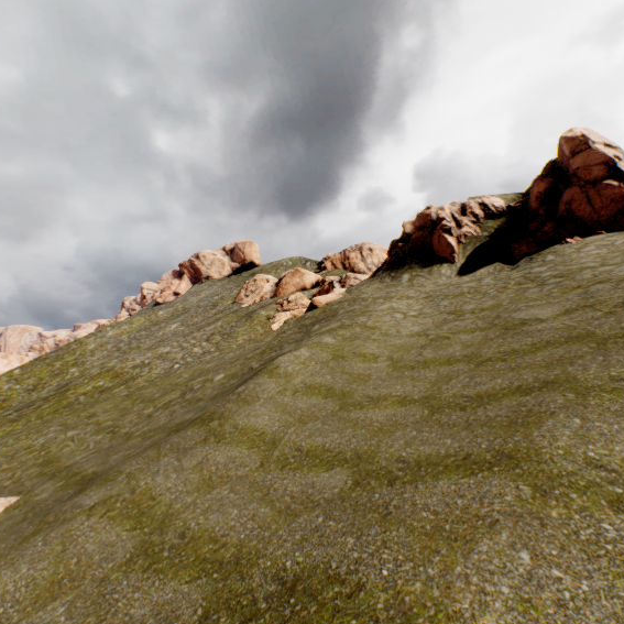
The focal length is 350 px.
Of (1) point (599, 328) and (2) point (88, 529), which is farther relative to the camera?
(1) point (599, 328)

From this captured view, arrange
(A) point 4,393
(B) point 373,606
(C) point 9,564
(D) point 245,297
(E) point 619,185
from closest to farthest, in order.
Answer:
(B) point 373,606, (C) point 9,564, (E) point 619,185, (A) point 4,393, (D) point 245,297

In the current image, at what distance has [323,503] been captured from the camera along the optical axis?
6293mm

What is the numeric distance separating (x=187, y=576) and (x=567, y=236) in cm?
2812

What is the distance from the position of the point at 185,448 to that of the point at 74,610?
5.07 meters

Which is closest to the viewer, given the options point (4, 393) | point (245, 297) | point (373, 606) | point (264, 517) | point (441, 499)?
point (373, 606)

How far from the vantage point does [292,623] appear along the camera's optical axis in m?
3.80

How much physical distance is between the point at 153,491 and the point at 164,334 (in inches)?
2582

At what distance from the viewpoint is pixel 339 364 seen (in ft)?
47.6

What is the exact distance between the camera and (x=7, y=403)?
53856 millimetres

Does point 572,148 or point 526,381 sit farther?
point 572,148

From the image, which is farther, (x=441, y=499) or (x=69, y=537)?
(x=69, y=537)

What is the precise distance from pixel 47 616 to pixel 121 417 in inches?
753

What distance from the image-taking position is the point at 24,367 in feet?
214

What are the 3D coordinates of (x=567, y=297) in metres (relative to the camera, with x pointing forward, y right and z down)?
(14.07, 9.95, -0.57)

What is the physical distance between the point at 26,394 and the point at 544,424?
7172cm

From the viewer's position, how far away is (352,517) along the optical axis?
554 cm

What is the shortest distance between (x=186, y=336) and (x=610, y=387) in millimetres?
56346

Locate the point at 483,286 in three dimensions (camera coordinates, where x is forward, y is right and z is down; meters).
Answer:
(21.46, 10.28, -1.54)

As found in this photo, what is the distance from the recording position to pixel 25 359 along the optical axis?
242 ft

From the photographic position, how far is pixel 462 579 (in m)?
3.61

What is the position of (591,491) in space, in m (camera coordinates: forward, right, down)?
(4.37, 3.30, 2.12)

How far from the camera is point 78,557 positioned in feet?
23.1
